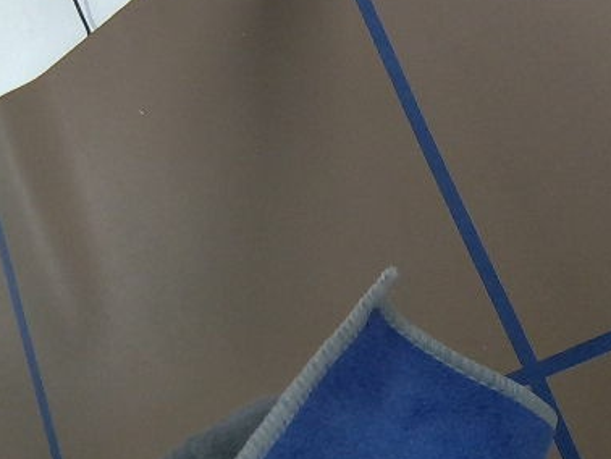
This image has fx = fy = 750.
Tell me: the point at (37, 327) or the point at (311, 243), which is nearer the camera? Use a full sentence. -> Of the two, the point at (37, 327) and the point at (311, 243), the one nearest the camera is the point at (311, 243).
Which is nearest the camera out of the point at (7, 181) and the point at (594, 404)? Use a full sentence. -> Between the point at (7, 181) and the point at (594, 404), the lens is nearest to the point at (594, 404).
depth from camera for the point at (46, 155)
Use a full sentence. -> From the look of it, the point at (46, 155) is 26.6 in from the camera.
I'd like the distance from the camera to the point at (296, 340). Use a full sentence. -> The camera depth at the point at (296, 340) is 20.5 in.
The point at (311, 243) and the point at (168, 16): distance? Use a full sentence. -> The straight-line distance between the point at (311, 243) and the point at (168, 16) is 9.1 in.
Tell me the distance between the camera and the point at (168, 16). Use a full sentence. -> Relative to the camera, the point at (168, 16) sits at a depth of 24.2 in.
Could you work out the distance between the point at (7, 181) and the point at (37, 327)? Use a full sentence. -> The vector from the point at (7, 181) to the point at (37, 327) has a length of 5.5 in.
